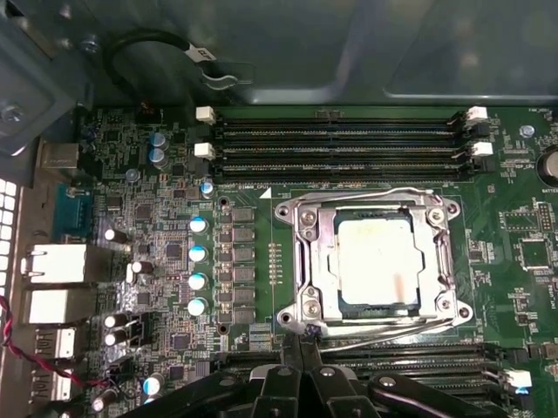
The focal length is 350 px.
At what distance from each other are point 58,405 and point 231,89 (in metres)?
0.17

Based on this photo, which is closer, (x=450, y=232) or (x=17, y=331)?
(x=17, y=331)

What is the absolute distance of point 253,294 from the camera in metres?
0.17

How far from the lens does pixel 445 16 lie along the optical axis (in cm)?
13.8

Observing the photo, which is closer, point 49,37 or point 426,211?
point 49,37

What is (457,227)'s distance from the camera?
0.627ft

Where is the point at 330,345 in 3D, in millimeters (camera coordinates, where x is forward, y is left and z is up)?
(175, -27, -67)

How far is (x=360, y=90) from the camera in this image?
0.19 meters

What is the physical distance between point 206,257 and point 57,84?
0.10 metres

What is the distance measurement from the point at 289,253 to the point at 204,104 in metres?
0.10

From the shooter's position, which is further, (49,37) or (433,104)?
(433,104)

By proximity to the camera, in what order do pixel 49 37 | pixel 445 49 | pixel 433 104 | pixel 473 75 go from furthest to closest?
pixel 433 104 → pixel 473 75 → pixel 445 49 → pixel 49 37

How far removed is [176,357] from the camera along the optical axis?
172 mm

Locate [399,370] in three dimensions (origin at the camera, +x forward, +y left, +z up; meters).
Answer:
(0.173, -0.062, -0.079)

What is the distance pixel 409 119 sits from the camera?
198 mm

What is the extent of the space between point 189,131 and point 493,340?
200 millimetres

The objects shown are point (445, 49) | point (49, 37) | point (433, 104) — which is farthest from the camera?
point (433, 104)

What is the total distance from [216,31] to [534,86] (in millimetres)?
174

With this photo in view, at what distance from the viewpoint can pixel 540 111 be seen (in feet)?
0.68

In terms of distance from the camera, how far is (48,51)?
12.4 centimetres

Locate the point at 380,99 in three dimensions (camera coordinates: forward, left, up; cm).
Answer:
(19.9, -5.9, 6.6)

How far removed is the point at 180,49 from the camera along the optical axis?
0.15 m

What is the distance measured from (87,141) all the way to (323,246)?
0.14m
